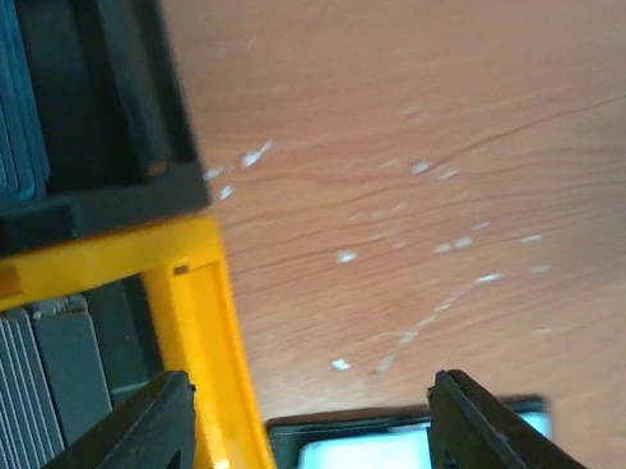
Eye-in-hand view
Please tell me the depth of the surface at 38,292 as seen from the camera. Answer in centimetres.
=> About 10.4 cm
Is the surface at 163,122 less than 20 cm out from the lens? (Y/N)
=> Y
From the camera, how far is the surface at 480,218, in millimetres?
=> About 247 mm
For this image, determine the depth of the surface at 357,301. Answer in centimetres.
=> About 22.0 cm
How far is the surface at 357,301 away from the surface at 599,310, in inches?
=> About 6.2 in
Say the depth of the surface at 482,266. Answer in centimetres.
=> About 24.8 cm
